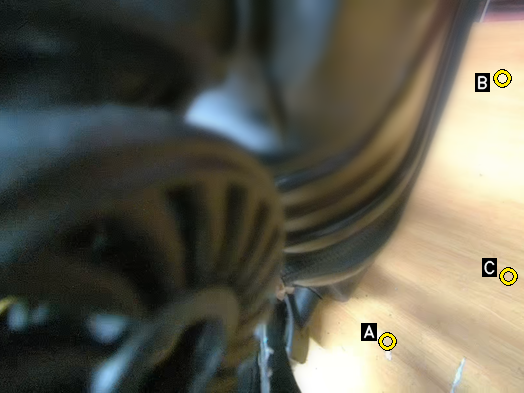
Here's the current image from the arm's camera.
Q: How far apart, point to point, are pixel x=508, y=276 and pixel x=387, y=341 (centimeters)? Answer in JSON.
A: {"value_cm": 9}
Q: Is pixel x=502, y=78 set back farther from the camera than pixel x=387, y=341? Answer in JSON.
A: {"value": true}
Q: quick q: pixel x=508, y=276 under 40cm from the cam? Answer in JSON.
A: {"value": true}
